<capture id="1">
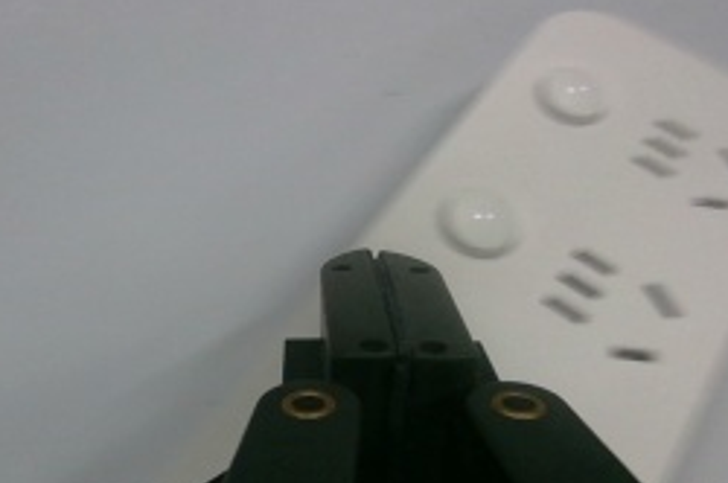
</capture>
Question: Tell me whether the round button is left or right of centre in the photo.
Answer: Right

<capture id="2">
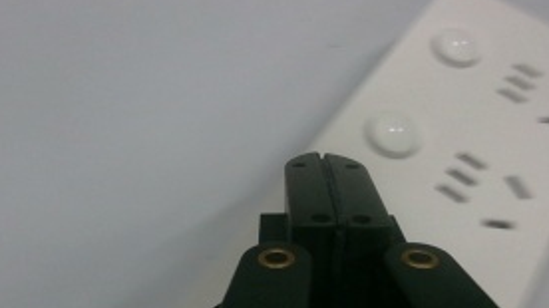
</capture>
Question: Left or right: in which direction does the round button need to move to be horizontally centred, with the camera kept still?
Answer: Left

